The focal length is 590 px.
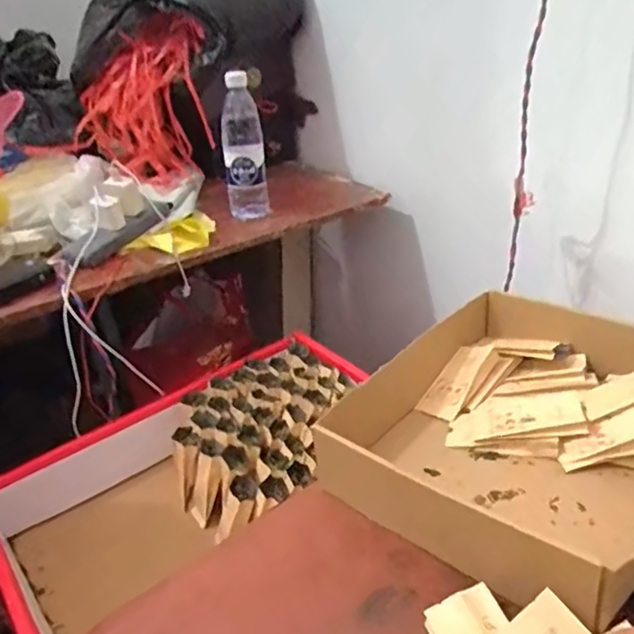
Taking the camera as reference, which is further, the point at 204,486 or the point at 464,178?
the point at 464,178

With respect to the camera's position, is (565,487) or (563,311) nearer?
(565,487)

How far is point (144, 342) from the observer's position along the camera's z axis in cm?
111.4

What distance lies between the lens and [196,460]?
75.6cm

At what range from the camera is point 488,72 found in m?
0.96

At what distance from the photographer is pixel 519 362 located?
0.68 m

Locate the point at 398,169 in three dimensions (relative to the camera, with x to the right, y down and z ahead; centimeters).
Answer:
(14.8, -26.8, 107.8)

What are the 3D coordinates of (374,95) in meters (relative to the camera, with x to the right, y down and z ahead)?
(0.099, -0.380, 1.020)

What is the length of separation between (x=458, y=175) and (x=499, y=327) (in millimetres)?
441

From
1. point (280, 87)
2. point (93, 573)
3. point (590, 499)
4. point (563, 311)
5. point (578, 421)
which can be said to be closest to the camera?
point (590, 499)

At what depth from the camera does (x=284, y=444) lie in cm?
76.8

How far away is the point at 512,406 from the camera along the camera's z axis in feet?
2.04

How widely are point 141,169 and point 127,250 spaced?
0.26 meters

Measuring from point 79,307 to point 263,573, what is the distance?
0.46 metres

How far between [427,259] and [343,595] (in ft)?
2.58

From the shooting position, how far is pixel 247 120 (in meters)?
0.88

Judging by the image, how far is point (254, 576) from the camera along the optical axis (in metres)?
0.53

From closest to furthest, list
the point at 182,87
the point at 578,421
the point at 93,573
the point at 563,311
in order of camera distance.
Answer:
1. the point at 578,421
2. the point at 563,311
3. the point at 93,573
4. the point at 182,87

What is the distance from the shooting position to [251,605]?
522mm

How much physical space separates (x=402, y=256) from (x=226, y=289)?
0.41 meters

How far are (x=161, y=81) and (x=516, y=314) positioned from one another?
2.232 feet

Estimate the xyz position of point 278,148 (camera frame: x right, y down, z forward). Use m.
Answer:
(-0.078, -0.336, 1.186)

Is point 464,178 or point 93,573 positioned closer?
point 93,573
